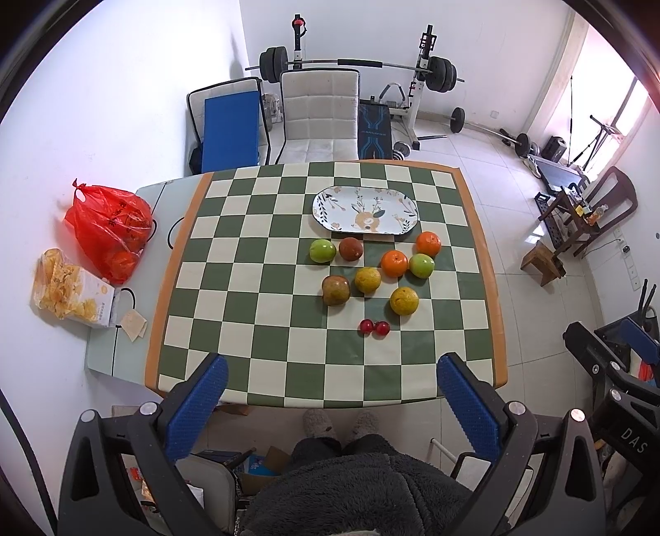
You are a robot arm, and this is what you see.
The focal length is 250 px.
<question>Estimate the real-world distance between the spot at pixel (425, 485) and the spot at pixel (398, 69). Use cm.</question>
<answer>About 261.0 cm</answer>
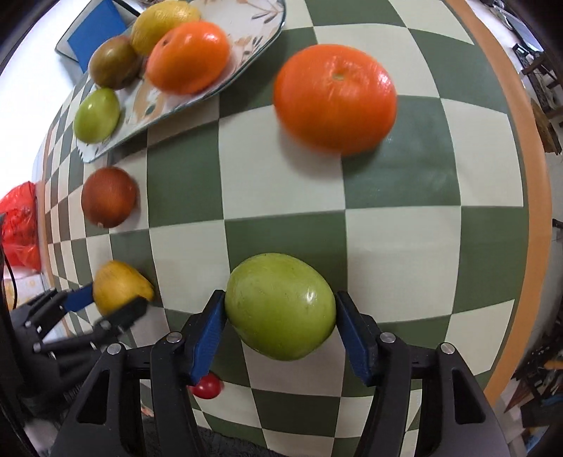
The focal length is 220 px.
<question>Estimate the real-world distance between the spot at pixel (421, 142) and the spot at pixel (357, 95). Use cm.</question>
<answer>About 6.3 cm</answer>
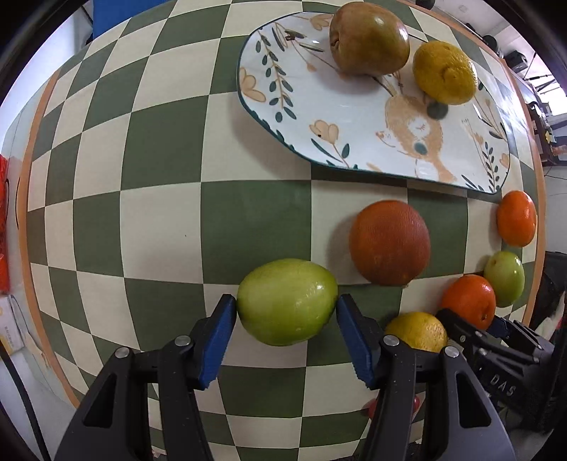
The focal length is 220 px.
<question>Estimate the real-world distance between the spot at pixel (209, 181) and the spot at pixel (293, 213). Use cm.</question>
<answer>About 6.5 cm</answer>
